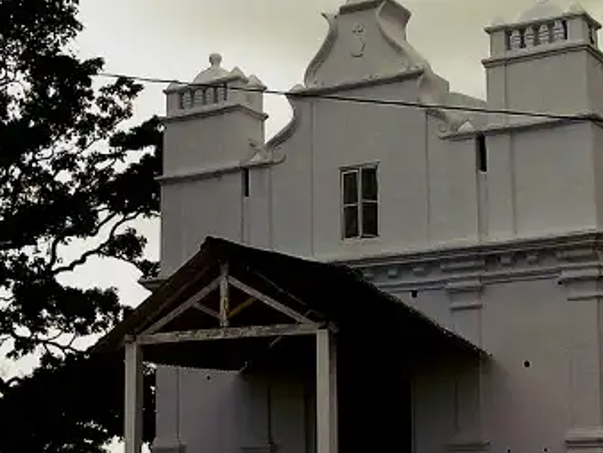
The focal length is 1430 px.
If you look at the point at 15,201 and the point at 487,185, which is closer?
the point at 487,185

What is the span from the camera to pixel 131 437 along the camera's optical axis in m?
21.9

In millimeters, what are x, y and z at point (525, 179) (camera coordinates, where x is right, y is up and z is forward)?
(3620, 753, 23386)

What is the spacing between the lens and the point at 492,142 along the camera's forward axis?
2381 cm

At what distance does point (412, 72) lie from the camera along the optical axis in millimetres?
24508

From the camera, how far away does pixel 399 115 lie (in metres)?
24.7

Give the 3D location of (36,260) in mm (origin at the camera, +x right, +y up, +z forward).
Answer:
(-5346, -685, 28546)

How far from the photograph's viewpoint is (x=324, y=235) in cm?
2513

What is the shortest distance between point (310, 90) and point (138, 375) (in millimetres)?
6487

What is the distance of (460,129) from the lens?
24.0 meters

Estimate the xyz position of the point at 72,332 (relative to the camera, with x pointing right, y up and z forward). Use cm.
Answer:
(-464, -214, 2867)

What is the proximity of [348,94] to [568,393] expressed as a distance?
6.55 meters

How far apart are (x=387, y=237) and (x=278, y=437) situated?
403cm

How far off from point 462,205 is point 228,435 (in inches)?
235

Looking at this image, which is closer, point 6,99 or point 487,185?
point 487,185

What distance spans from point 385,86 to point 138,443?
758 centimetres

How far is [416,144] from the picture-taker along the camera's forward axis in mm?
24459

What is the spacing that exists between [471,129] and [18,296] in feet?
31.3

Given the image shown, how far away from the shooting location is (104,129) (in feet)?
100.0

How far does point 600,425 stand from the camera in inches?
872
